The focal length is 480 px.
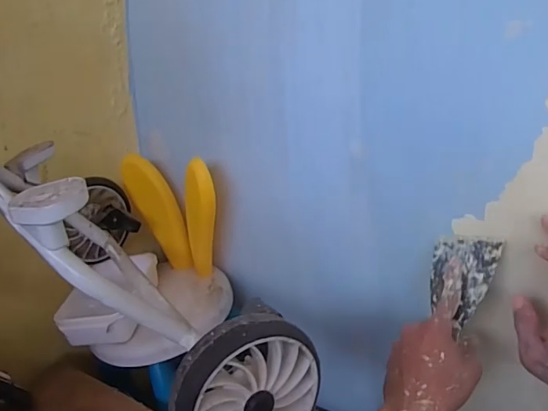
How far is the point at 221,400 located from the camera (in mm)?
324

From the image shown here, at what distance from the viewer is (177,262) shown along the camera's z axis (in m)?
0.774

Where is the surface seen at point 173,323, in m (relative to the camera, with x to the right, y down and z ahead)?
(-0.092, 0.096, 0.407)

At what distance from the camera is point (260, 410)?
33.3cm

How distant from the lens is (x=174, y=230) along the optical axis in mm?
750

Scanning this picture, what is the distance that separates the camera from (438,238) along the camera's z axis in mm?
482

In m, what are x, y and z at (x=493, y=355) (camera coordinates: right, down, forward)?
(0.247, 0.173, 0.491)

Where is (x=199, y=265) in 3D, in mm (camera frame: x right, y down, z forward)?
(-115, 86, 727)

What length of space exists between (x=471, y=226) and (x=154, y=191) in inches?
19.40

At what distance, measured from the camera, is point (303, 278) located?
645 mm

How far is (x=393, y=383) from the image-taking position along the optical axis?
0.392m

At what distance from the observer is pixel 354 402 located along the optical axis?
682mm

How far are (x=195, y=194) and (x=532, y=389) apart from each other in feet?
1.615

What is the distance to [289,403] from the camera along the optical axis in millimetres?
354

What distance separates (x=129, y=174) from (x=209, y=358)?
0.515m
